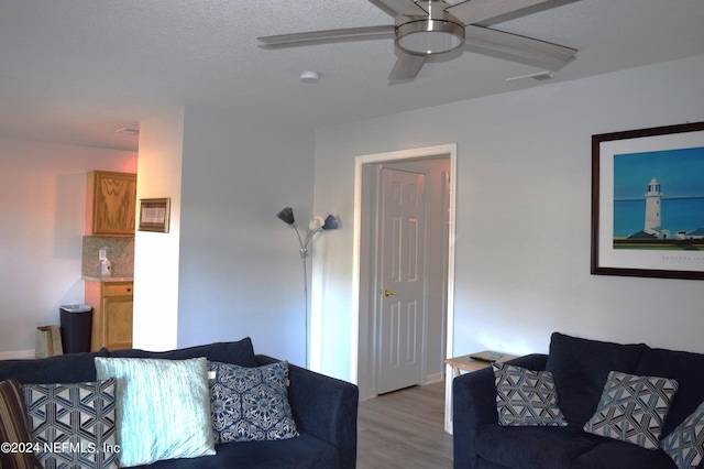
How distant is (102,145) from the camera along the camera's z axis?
670 centimetres

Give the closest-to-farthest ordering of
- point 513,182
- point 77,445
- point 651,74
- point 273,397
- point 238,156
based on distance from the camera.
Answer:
point 77,445, point 273,397, point 651,74, point 513,182, point 238,156

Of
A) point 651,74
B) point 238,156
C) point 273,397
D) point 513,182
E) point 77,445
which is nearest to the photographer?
point 77,445

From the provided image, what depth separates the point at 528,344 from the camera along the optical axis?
383 cm

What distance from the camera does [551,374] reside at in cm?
325

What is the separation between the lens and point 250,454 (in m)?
2.45

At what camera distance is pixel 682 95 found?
318 centimetres

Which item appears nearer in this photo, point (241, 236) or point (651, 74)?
point (651, 74)

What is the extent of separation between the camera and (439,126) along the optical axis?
175 inches

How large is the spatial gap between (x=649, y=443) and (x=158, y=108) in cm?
424

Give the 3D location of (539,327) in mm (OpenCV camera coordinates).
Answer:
(1297, 643, 3775)

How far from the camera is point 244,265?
4.98 m

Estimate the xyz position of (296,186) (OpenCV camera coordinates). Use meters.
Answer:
(-0.55, -0.47, 5.39)

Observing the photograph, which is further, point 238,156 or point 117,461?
point 238,156

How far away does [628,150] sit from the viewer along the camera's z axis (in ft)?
11.1

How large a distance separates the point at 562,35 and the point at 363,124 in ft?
8.07

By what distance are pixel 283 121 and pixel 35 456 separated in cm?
364

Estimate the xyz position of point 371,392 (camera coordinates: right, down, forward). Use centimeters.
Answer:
(18, 148, 511)

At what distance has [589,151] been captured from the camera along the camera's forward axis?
3.57 meters

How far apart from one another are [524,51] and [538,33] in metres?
0.77

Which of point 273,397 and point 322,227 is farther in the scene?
point 322,227

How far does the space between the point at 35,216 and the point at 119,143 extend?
4.21ft

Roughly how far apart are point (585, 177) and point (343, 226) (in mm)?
2320
